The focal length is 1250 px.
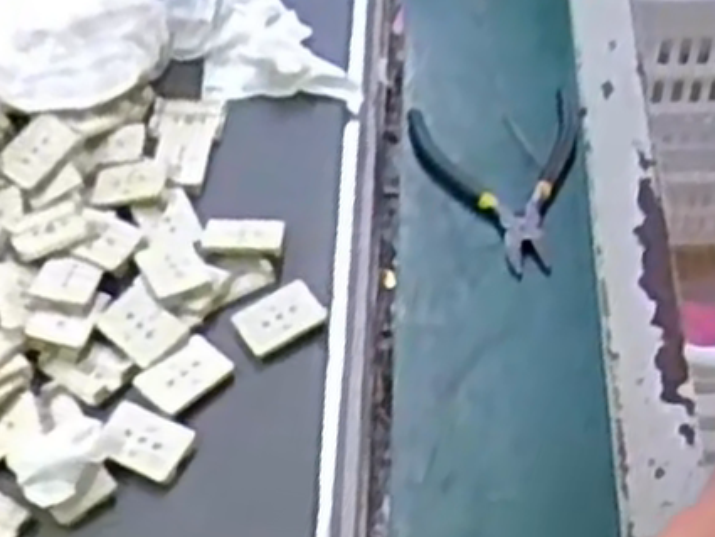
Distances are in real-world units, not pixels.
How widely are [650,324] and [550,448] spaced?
87 millimetres

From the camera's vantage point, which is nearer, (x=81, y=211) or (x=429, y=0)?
(x=81, y=211)

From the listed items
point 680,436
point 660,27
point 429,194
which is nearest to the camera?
point 680,436

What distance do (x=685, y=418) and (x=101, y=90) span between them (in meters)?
0.334

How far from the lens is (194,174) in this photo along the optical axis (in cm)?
62.5

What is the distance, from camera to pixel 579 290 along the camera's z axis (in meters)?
0.620

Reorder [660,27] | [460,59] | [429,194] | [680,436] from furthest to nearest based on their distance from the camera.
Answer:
1. [660,27]
2. [460,59]
3. [429,194]
4. [680,436]

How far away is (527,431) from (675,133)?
0.597m

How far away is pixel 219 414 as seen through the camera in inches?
21.22

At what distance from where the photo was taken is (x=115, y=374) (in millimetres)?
550

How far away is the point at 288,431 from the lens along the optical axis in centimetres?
54.0

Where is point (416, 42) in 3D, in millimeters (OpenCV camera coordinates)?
(35, -134, 747)

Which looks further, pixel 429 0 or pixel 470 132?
pixel 429 0

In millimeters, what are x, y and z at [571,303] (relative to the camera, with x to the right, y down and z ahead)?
(106, 18, 615)

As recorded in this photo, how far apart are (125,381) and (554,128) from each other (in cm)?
28.0

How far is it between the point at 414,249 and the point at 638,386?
0.135m

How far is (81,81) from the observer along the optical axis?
64.3cm

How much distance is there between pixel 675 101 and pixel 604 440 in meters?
0.593

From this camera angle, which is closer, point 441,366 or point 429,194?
point 441,366

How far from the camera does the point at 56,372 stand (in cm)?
55.3

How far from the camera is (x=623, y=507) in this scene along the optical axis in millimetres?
534

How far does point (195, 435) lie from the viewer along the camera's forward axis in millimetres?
527

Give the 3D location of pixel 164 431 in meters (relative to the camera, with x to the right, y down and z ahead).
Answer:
(-0.081, 0.069, 0.525)
